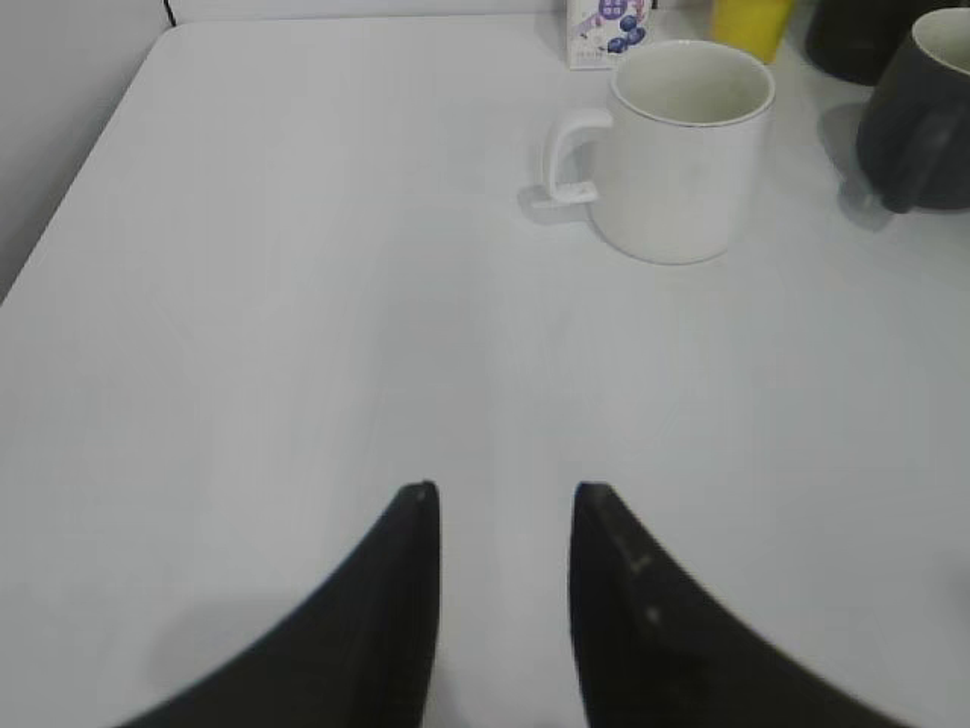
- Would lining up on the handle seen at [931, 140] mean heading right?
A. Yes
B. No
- A
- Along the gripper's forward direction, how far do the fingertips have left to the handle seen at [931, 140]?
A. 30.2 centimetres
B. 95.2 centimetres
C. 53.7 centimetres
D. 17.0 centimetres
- A
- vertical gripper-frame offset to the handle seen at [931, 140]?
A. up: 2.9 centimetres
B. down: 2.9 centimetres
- A
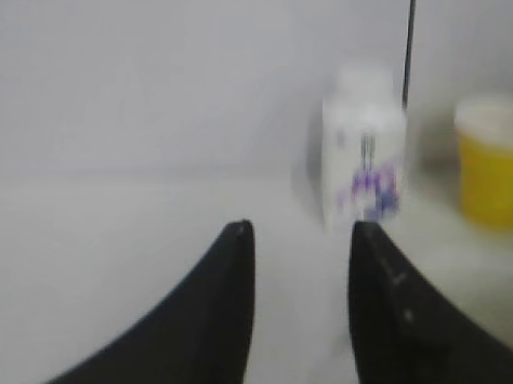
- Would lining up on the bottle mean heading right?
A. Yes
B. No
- A
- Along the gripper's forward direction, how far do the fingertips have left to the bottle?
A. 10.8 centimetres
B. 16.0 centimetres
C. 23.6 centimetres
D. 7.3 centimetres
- C
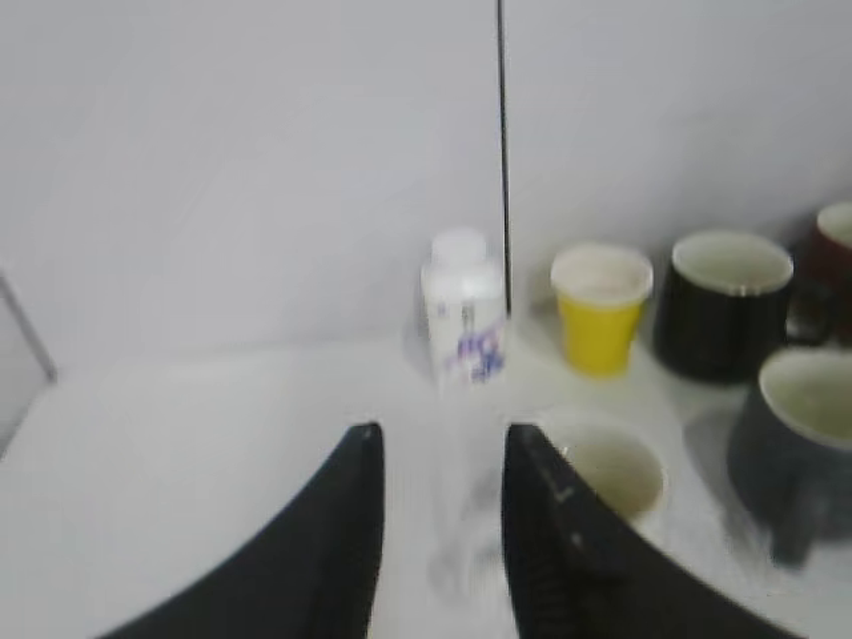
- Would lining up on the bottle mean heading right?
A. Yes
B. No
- A
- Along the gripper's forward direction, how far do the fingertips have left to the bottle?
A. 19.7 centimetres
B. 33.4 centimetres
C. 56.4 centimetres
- B
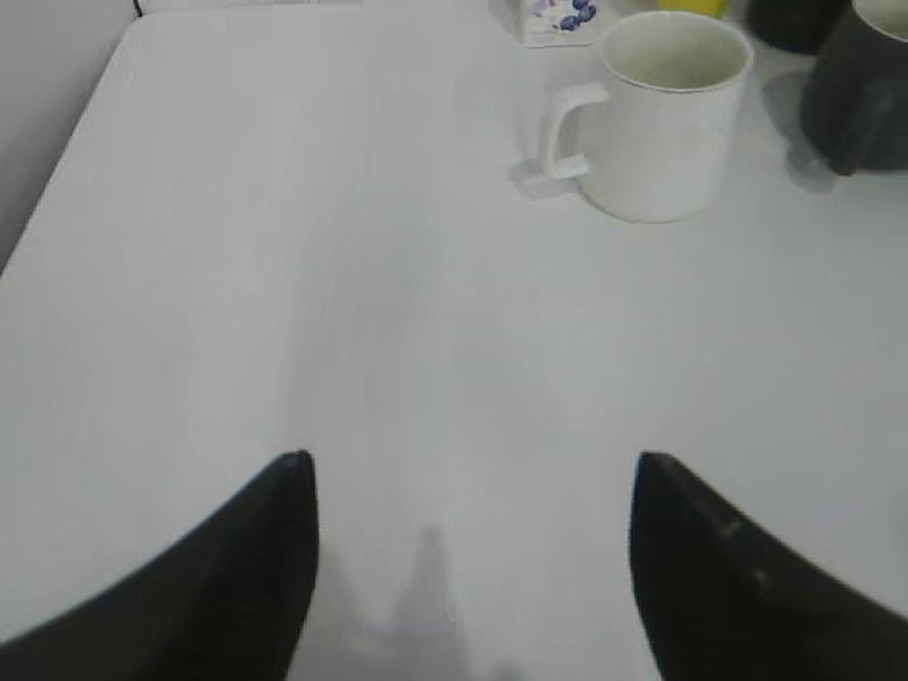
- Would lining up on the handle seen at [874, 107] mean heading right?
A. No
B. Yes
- B
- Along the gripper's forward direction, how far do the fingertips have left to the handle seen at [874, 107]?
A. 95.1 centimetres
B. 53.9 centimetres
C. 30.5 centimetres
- C
